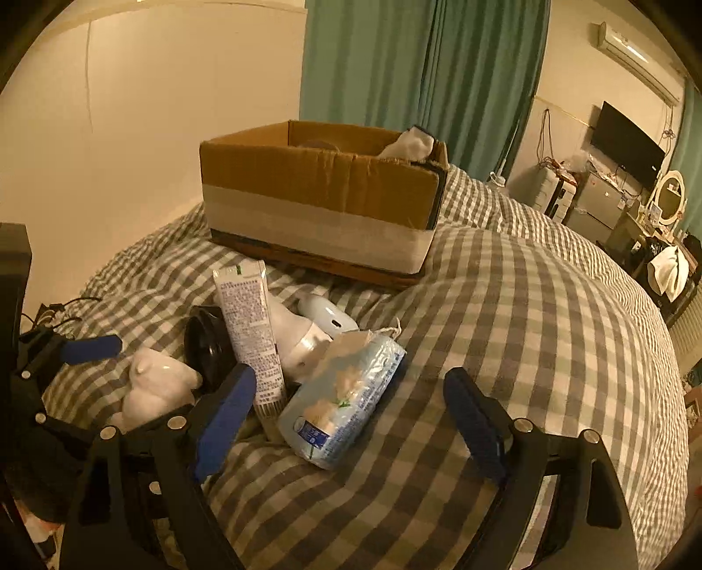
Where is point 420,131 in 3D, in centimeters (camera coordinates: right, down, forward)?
(8.0, -18.6, 26.0)

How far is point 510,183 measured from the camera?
1930mm

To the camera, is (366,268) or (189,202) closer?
(366,268)

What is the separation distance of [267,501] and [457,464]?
0.085m

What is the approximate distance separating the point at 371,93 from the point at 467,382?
1663mm

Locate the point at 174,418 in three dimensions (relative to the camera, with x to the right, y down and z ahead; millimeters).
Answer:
(-56, 39, 66)

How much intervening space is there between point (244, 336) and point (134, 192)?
0.612 m

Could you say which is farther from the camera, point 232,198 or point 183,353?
point 232,198

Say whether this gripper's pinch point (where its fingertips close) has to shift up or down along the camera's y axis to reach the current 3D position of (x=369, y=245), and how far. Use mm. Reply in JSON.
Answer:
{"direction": "up", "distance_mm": 76}

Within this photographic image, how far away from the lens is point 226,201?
0.222 m

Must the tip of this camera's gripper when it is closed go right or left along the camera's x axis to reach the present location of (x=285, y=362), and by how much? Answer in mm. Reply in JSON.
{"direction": "left", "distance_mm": 42}

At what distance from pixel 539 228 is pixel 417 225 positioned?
0.494 metres

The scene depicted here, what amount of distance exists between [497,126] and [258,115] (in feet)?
6.784

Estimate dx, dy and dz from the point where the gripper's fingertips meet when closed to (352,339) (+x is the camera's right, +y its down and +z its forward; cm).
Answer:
(0.0, -1.2, 1.7)

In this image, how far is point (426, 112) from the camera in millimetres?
1906

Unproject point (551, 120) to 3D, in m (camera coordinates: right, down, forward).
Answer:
(1.631, -1.414, 1.375)

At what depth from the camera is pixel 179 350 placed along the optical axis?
7.04 inches

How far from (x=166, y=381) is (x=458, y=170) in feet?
2.372

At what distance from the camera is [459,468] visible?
0.268 ft

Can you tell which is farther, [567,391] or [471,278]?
[471,278]

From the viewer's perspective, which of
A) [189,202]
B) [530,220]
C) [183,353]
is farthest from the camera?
[189,202]

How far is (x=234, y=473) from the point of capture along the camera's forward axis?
0.118 metres

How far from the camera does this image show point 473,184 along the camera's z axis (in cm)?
57.5

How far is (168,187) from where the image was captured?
549 mm

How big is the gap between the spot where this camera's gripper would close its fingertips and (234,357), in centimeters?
7.5

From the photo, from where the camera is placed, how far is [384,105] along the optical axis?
4.708 ft

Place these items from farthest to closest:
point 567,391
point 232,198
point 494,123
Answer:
1. point 494,123
2. point 232,198
3. point 567,391
